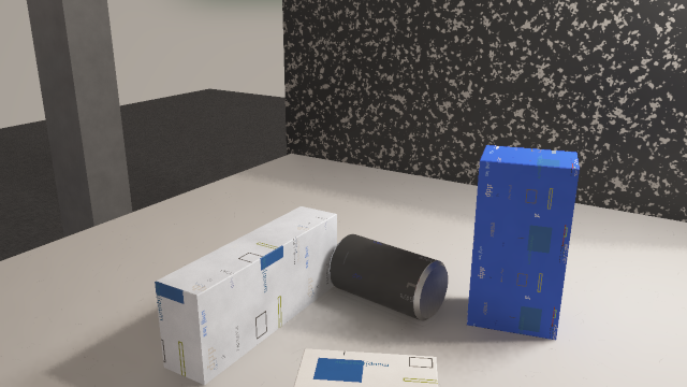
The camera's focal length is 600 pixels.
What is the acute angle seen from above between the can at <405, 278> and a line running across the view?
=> about 39°
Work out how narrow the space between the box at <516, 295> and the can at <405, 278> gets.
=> about 2.6 centimeters
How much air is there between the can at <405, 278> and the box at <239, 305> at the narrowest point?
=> about 0.5 centimeters
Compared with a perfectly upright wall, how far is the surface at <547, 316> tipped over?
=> about 0°
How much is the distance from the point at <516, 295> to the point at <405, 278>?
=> about 11.3 centimeters
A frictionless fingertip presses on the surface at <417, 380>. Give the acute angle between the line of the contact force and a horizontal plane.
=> about 90°
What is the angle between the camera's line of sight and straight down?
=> about 71°
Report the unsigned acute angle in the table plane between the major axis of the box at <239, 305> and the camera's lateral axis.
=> about 59°
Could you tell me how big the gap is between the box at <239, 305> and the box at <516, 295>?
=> about 16.0 centimeters
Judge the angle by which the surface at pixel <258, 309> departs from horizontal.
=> about 90°
